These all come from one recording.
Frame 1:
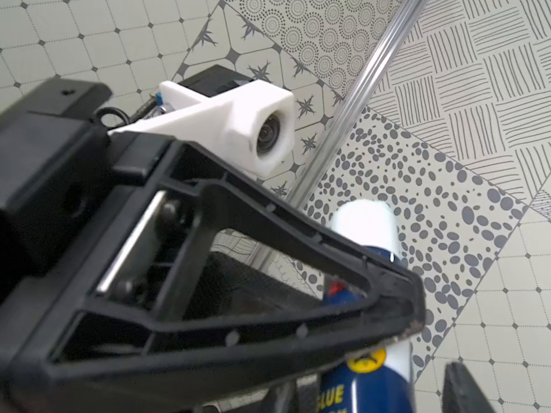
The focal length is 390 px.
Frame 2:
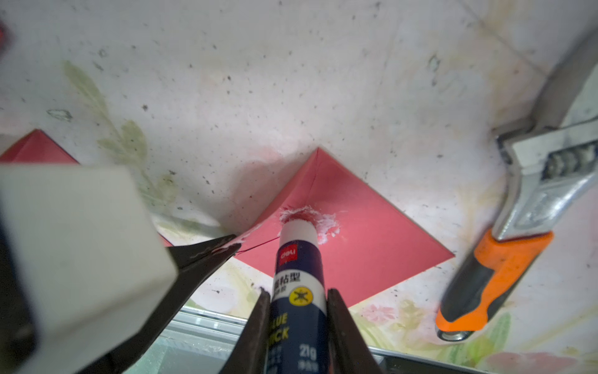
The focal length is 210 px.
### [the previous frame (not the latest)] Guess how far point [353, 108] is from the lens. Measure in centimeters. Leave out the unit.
77.9

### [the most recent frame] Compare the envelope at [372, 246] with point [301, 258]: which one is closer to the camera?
point [301, 258]

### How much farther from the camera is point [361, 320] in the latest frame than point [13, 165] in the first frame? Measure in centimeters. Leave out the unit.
10.6

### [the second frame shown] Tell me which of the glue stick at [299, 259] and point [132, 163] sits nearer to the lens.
glue stick at [299, 259]

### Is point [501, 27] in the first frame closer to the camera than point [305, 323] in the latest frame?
no

